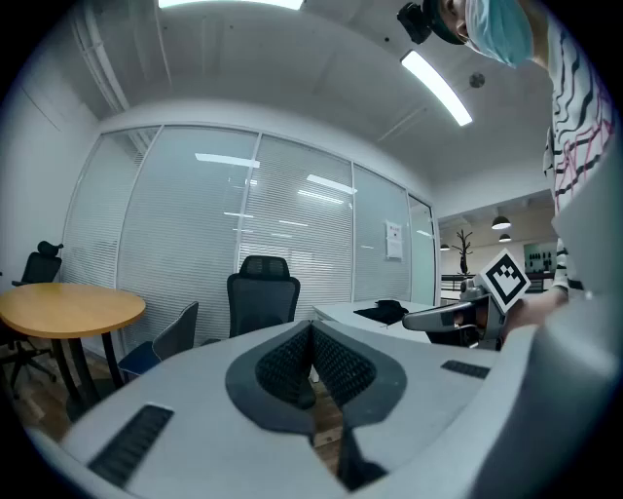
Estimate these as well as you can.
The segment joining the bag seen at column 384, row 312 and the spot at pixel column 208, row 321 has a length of 1337mm.
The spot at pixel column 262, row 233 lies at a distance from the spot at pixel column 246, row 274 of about 357mm.
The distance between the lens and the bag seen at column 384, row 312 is 962mm.
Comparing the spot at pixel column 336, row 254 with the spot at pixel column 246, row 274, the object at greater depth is the spot at pixel column 336, row 254.
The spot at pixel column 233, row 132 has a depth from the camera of 1134mm.
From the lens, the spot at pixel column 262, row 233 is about 1159mm away.
